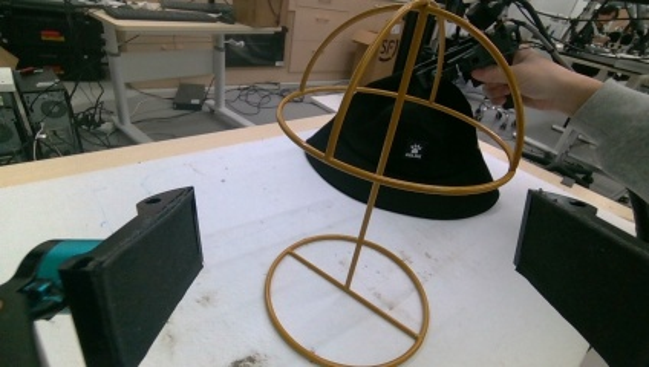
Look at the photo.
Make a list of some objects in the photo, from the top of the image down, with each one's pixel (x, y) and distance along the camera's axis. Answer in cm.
- black computer tower: [256, 49]; 289.1 cm
- white desk: [127, 68]; 174.6 cm
- black power adapter: [189, 97]; 232.4 cm
- black computer tower: [45, 100]; 138.5 cm
- black computer tower: [16, 142]; 123.8 cm
- white desk: [257, 193]; 45.0 cm

